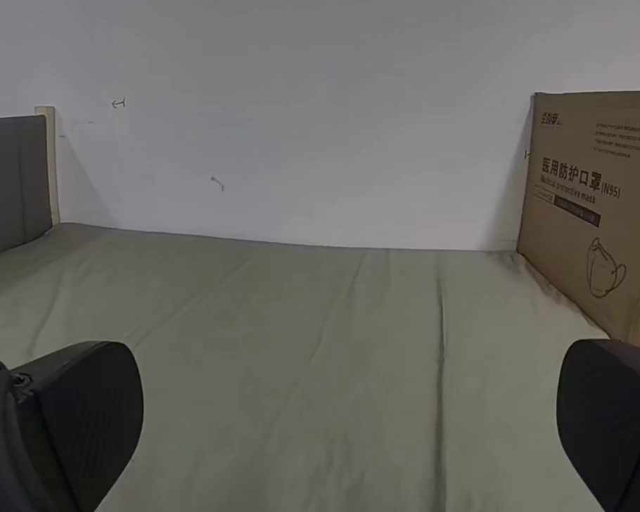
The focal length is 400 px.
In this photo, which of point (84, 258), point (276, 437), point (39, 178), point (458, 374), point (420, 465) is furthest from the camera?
point (39, 178)

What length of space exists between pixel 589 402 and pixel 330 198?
1067 millimetres

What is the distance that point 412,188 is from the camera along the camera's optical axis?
1.109 meters

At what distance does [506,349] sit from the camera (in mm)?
662

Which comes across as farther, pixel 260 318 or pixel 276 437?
pixel 260 318

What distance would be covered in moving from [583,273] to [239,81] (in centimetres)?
101.4

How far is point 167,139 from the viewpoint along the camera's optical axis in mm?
1082

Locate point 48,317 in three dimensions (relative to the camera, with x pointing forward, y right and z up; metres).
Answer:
(0.654, -0.510, -0.143)

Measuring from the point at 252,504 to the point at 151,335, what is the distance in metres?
0.378

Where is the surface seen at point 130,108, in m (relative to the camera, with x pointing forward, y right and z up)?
(1.053, -0.576, 0.411)

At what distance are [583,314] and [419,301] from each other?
1.218ft

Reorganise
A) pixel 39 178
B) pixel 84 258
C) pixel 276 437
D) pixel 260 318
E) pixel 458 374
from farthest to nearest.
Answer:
pixel 39 178 → pixel 84 258 → pixel 260 318 → pixel 458 374 → pixel 276 437

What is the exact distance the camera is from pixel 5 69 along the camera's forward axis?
1.010 metres

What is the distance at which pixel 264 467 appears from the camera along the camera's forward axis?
0.433 metres

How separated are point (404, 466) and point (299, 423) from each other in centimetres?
14.6

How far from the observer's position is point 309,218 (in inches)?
45.18

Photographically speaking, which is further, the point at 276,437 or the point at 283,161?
the point at 283,161

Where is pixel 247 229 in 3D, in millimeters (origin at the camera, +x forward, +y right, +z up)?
(1165, -214, 73)

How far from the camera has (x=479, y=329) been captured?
732 mm

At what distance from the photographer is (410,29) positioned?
94.7 cm

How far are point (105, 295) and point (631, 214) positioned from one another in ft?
3.509

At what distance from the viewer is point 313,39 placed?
3.177 feet

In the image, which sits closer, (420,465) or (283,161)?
(420,465)
